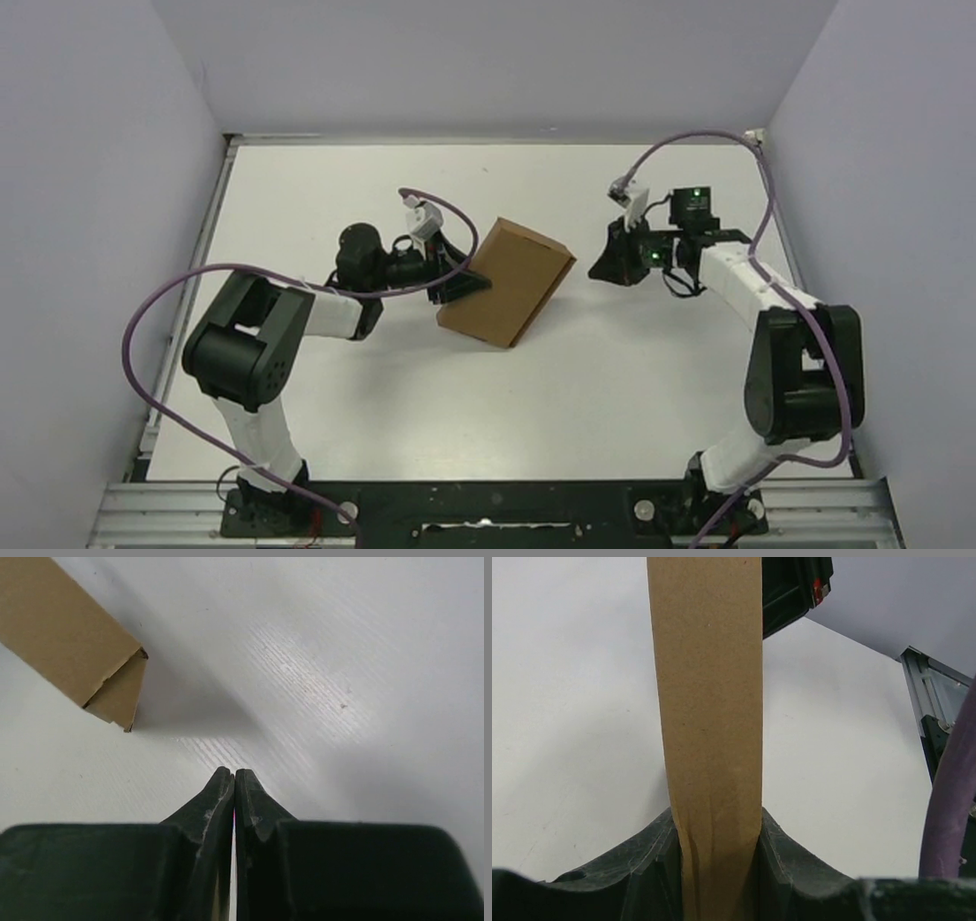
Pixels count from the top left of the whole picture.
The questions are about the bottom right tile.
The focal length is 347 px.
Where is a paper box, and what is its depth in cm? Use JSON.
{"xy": [710, 717], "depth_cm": 9.9}
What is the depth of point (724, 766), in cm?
10.3
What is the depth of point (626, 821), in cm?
27.3
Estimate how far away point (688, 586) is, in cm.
8.8
